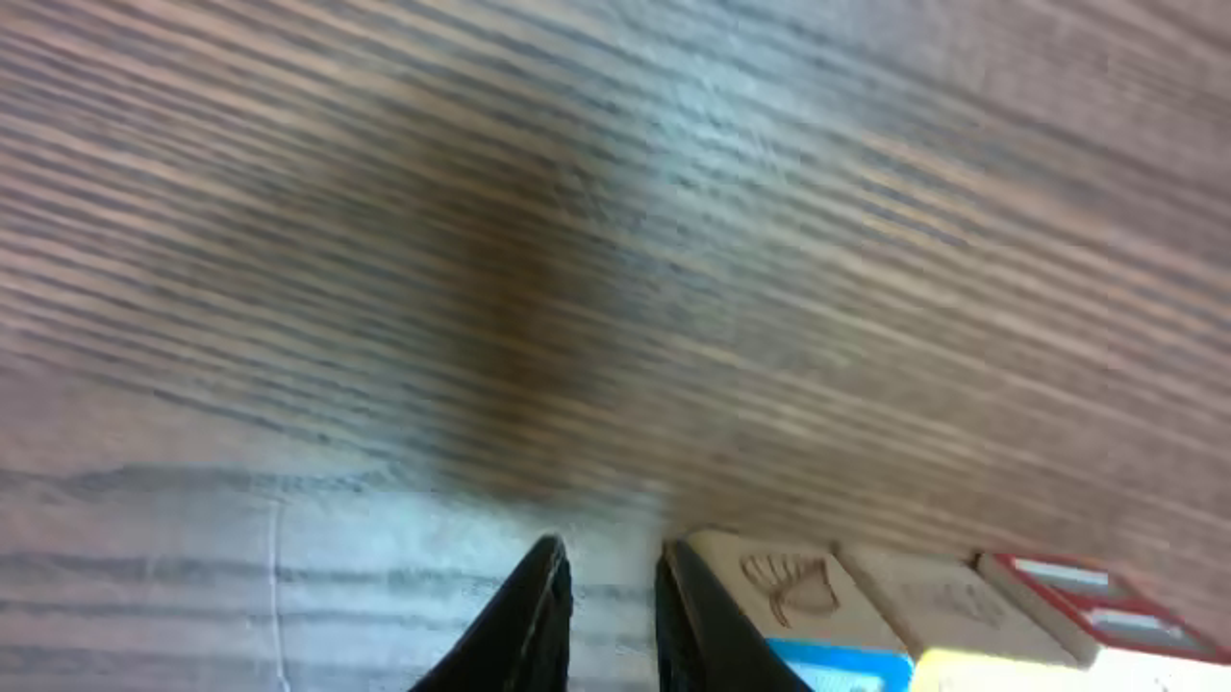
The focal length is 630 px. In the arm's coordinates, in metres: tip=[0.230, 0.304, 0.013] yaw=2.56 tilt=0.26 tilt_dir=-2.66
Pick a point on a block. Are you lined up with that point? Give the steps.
Block: pixel (1143, 652)
Spot straight below the gripper: (595, 512)
Error right in the picture ~ 0.081 m
Error up in the picture ~ -0.012 m
Picture right, in the arm's axes = (cos(yaw), sin(yaw)) = (cos(2.56), sin(2.56)) = (-0.836, 0.549)
Picture up, in the arm's axes = (-sin(yaw), cos(yaw)) = (-0.549, -0.836)
Move = error right * picture right + error up * picture up = 0.081 * (-0.836, 0.549) + (-0.012) * (-0.549, -0.836) = (-0.061, 0.055) m
Goal = tip + move = (0.230, 0.304) + (-0.061, 0.055) = (0.169, 0.359) m
Distance to move = sqrt((-0.061)**2 + 0.055**2) = 0.082 m
Lined up (within 0.02 m)? 0.082 >= 0.02, so no
